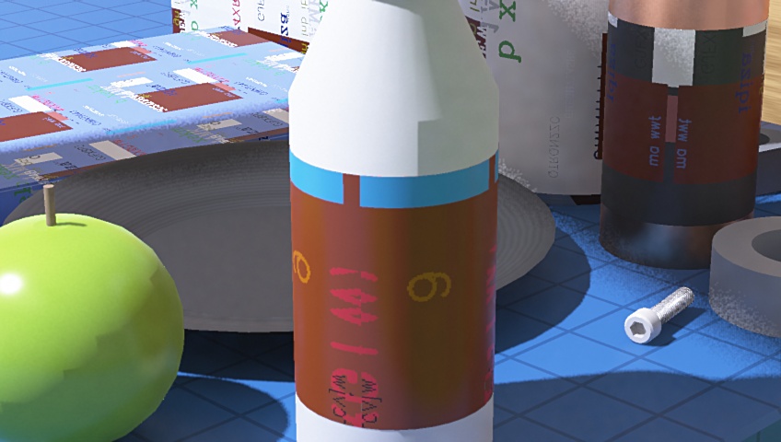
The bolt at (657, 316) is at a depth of 50.1 centimetres.
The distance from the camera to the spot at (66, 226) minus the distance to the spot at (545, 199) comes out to -18.7 centimetres.
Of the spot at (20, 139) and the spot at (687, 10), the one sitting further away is the spot at (20, 139).
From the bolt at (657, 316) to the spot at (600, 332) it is 1.9 centimetres.
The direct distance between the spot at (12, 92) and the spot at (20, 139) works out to 6.7 centimetres.
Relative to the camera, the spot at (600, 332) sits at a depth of 51.0 centimetres.
